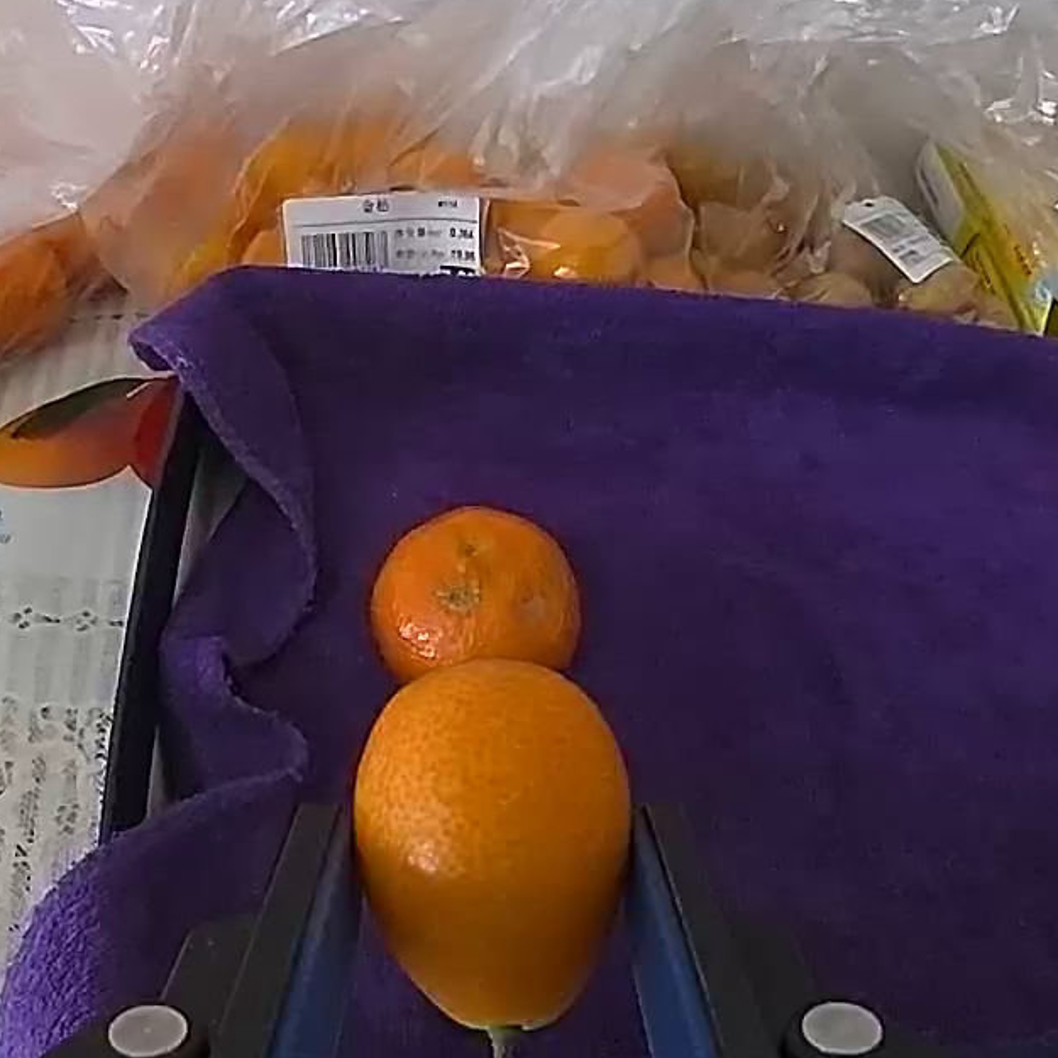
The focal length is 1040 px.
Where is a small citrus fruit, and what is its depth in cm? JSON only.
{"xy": [473, 581], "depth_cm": 20.4}
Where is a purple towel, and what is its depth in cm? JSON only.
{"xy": [991, 727], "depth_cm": 23.2}
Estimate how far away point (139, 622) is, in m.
0.191
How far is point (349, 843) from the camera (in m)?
0.112
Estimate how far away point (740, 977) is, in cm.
8.2
